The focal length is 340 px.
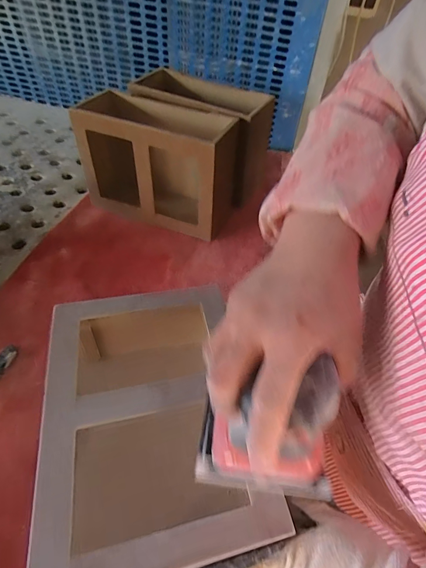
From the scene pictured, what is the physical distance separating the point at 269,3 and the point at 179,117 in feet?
1.187

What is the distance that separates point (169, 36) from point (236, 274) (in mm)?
676

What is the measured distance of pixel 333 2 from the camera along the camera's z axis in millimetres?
733

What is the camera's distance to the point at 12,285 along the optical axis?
1.932ft

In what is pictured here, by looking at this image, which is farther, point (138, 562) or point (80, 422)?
point (80, 422)

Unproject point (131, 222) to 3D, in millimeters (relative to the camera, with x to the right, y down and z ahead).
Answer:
(-165, -126, 716)

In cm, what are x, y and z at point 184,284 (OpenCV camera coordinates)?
(-4.8, 0.0, 60.4)

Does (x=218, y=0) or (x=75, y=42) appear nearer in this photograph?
(x=218, y=0)

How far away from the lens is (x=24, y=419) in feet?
1.476

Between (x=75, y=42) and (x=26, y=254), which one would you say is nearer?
(x=26, y=254)

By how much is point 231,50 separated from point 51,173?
54.3cm

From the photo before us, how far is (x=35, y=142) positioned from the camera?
0.918m

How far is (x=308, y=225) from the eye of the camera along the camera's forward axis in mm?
241

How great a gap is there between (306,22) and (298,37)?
0.032 meters

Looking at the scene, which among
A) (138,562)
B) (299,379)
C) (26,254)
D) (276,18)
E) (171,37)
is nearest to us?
(299,379)

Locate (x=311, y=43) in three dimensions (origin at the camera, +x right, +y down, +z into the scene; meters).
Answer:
(0.227, -0.553, 0.774)

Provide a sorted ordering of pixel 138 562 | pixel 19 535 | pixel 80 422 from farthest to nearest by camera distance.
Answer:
1. pixel 19 535
2. pixel 80 422
3. pixel 138 562

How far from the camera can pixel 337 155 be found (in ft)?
0.836

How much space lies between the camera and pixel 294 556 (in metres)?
0.266

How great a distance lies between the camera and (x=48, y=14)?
0.907 metres

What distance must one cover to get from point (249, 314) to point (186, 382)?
0.520ft

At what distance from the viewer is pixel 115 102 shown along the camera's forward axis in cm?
66.5

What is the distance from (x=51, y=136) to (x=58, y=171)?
0.604 ft
